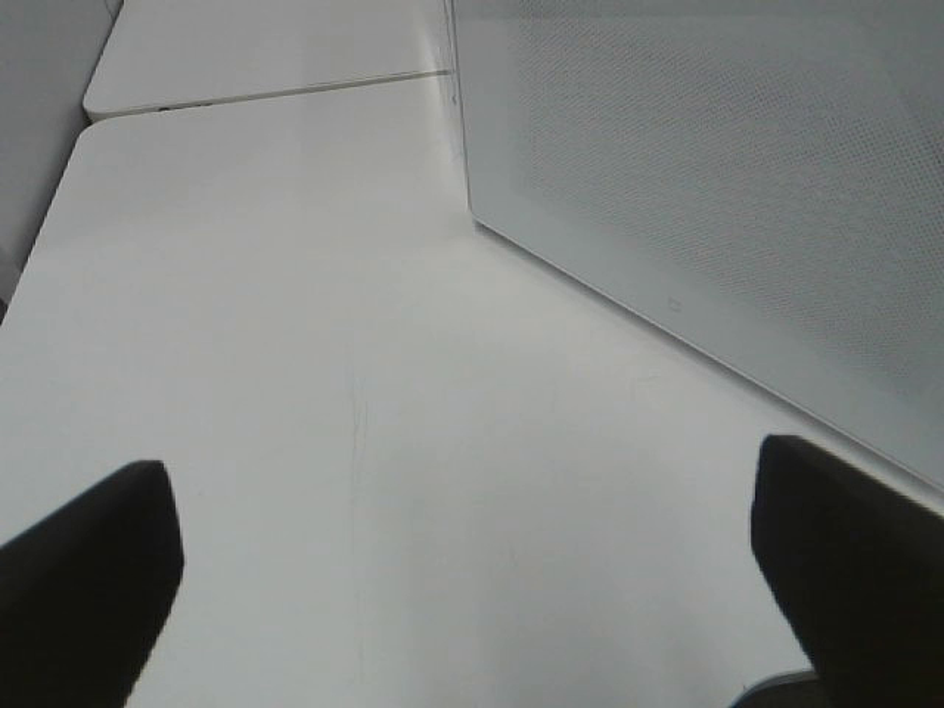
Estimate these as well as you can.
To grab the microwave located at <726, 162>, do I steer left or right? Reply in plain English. Should be right.
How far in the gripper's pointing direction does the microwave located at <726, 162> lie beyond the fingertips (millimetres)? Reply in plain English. 252 mm in the pointing direction.
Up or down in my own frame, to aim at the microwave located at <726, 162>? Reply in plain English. Up.
